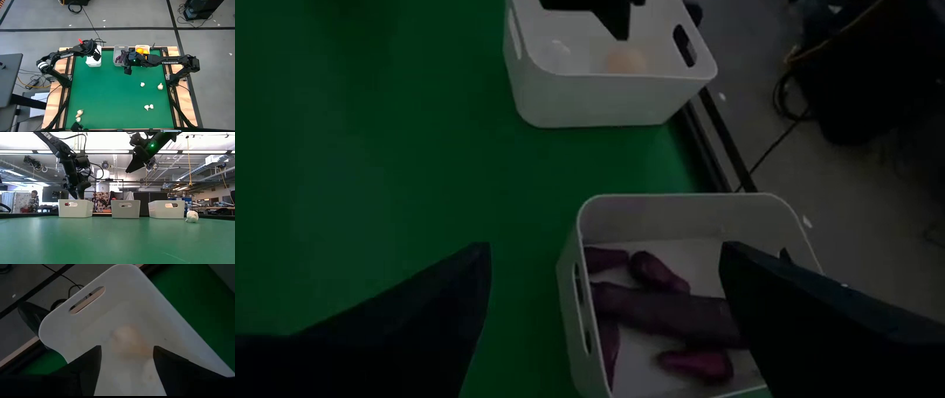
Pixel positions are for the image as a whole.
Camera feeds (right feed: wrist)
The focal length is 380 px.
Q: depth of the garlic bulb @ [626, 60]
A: Roughly 44.7 centimeters.
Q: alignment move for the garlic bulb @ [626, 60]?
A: Move the gripper 5.0 centimeters right and 4.5 centimeters up.
